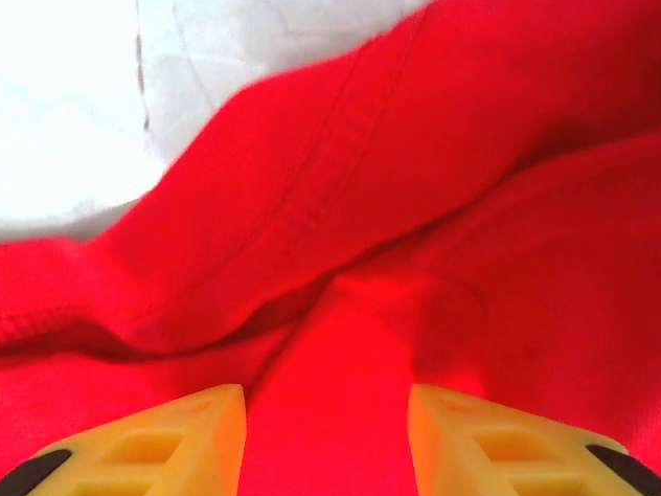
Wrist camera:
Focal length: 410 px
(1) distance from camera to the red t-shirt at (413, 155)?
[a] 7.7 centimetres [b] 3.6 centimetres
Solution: a
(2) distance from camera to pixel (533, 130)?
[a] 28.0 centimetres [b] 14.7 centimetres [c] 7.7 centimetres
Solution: c
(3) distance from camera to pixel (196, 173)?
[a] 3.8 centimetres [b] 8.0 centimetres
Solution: b
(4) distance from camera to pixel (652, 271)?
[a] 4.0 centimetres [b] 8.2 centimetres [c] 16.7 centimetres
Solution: b
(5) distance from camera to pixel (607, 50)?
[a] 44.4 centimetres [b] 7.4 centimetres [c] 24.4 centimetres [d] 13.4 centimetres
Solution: b
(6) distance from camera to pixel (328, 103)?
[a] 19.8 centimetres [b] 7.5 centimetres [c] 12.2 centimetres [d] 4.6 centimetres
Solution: b
